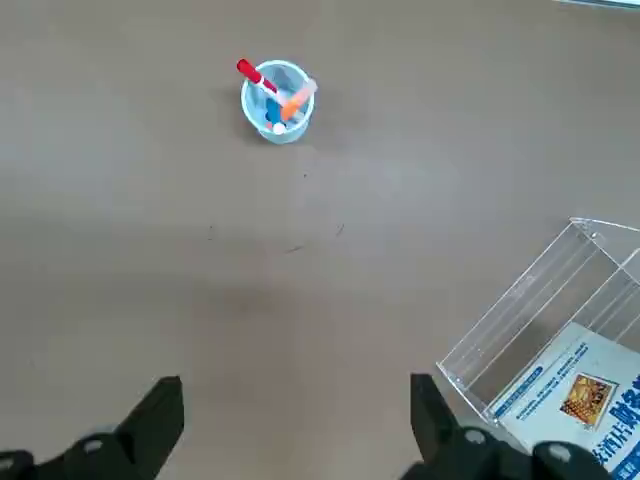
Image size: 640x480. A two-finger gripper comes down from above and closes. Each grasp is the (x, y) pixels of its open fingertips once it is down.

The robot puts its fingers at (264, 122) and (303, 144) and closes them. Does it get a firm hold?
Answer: No

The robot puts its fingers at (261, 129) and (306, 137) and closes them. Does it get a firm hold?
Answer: No

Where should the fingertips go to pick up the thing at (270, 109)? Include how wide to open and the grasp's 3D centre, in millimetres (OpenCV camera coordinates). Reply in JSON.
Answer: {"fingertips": [[233, 103], [287, 53]], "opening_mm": 90, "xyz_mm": [-76, -202, 478]}

